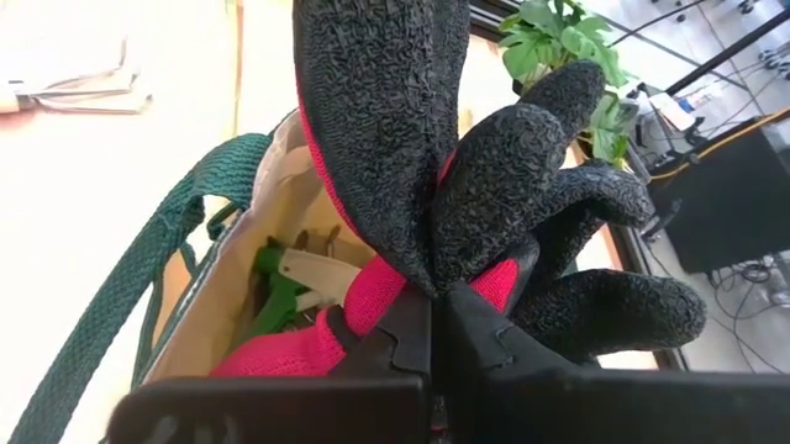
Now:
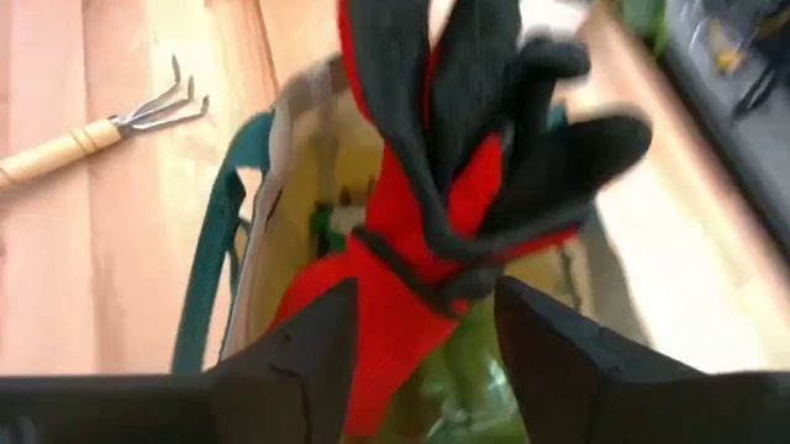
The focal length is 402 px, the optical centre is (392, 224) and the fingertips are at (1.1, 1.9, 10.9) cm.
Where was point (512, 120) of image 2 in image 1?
[538, 244]
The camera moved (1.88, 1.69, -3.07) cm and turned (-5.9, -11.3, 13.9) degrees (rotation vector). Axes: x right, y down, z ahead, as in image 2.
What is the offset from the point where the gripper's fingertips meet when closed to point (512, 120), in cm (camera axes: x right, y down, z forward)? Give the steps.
Match in image 1: (538, 244)
Lens distortion: small
Without the rotation = (538, 244) rotated by (5.9, 11.3, -13.9) degrees = (632, 153)
Parallax in x = 632 - 512 = 120 px
Pixels from centre = 632 - 392 = 240 px
Depth = (focal length * move right - pixels from centre * move ahead) / parallax = (402 * 1.88 - 240 * (-3.07)) / 120 = (755.76 - (-736.8)) / 120 = 1492.56 / 120 = 12.4 cm
Right of the camera = (x - centre x) * depth / focal length = (512 - 392) * 12.4 / 402 = 3.7 cm
Down from the camera = (y - centre y) * depth / focal length = (120 - 224) * 12.4 / 402 = -3.2 cm
From the fingertips = (right, down, depth) - fingertips = (3.7, -3.2, 12.4) - (1.1, 1.9, 10.9) = (2.6, -5.1, 1.5) cm
Would closing now pinch that exact spot? no
